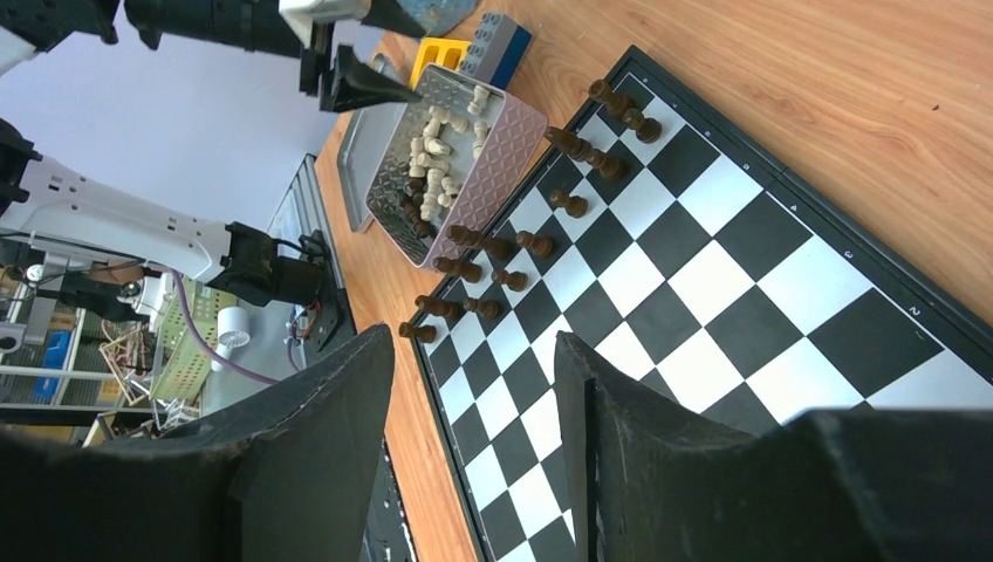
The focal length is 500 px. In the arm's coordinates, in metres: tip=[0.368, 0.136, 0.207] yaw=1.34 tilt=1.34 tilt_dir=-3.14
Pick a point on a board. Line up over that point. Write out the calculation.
Board: at (739, 297)
Going straight down, the gripper lands at: (711, 394)
Error right in the picture ≈ 0.023 m
Error up in the picture ≈ 0.047 m
Picture right, in the arm's axes = (cos(yaw), sin(yaw)) = (cos(1.34), sin(1.34)) = (0.229, 0.973)
Picture up, in the arm's axes = (-sin(yaw), cos(yaw)) = (-0.973, 0.229)
Move = error right × picture right + error up × picture up = 0.023 × (0.229, 0.973) + 0.047 × (-0.973, 0.229) = (-0.040, 0.033) m
Goal = tip + move = (0.368, 0.136) + (-0.040, 0.033) = (0.328, 0.169) m
Length of the move = √((-0.040)² + 0.033²) = 0.052 m
Lined up to begin with (within 0.02 m)? 0.052 ≥ 0.02, so no
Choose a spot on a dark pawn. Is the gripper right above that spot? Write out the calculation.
Dark pawn: at (408, 330)
Going straight down, the gripper lands at: (711, 394)
Error right in the picture ≈ -0.245 m
Error up in the picture ≈ 0.077 m
Picture right, in the arm's axes = (cos(yaw), sin(yaw)) = (cos(1.34), sin(1.34)) = (0.229, 0.973)
Picture up, in the arm's axes = (-sin(yaw), cos(yaw)) = (-0.973, 0.229)
Move = error right × picture right + error up × picture up = -0.245 × (0.229, 0.973) + 0.077 × (-0.973, 0.229) = (-0.131, -0.221) m
Goal = tip + move = (0.368, 0.136) + (-0.131, -0.221) = (0.237, -0.085) m
Length of the move = √((-0.131)² + (-0.221)²) = 0.257 m
Lined up (within 0.02 m)? 0.257 ≥ 0.02, so no
